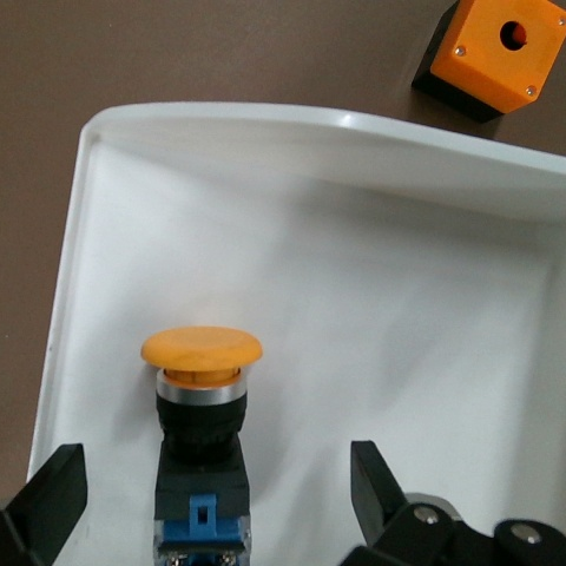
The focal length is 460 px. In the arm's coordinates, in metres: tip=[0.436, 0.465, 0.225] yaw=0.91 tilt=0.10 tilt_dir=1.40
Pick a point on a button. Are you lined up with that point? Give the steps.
Button: at (202, 442)
Spot straight below the gripper: (218, 450)
Offset right in the image ≈ -0.005 m
Offset up in the image ≈ 0.011 m
Image right, in the arm's axes = (cos(yaw), sin(yaw)) = (cos(0.91), sin(0.91)) = (0.614, 0.790)
Image up, in the arm's axes = (-sin(yaw), cos(yaw)) = (-0.790, 0.614)
Move = offset right × image right + offset up × image up = -0.005 × (0.614, 0.790) + 0.011 × (-0.790, 0.614) = (-0.012, 0.003) m
Target = tip + move = (0.436, 0.465) + (-0.012, 0.003) = (0.424, 0.468) m
Distance to move = √((-0.012)² + 0.003²) = 0.012 m
Lined up (within 0.02 m)? 0.012 < 0.02, so yes
